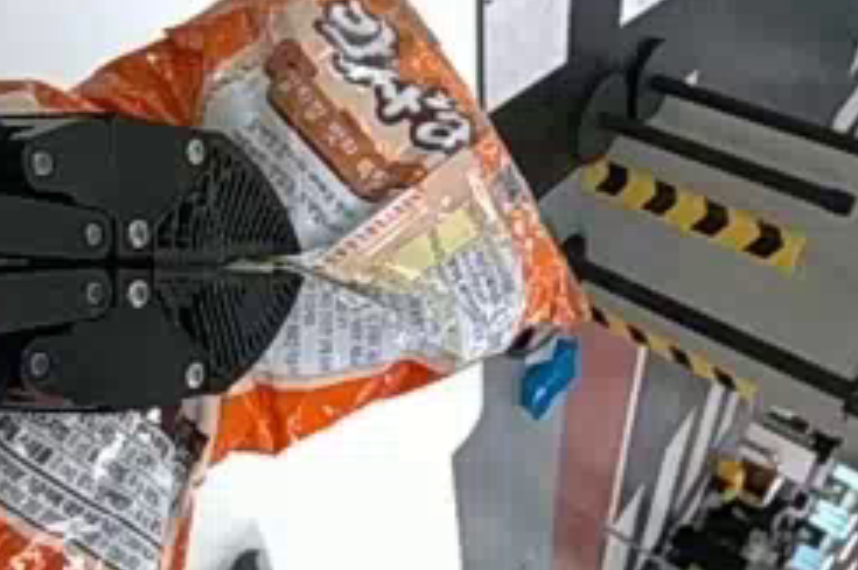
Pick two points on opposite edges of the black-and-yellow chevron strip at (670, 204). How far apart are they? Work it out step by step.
Actual size ~ 78.2 cm
Edges: (585, 171), (800, 255)
Apparent size = sqrt((800 - 585)**2 + (255 - 171)**2) = 231 px
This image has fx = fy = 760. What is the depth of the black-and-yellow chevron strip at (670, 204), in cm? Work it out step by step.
Depth = focal length * actual size / apparent size = 760 * 78.2 / 231 = 257.3 cm
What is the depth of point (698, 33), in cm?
311.9
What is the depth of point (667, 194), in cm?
258.0
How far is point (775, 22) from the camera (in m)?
3.988
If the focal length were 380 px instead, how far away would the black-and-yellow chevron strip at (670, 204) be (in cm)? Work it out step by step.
Depth = focal length * actual size / apparent size = 380 * 78.2 / 231 = 128.6 cm
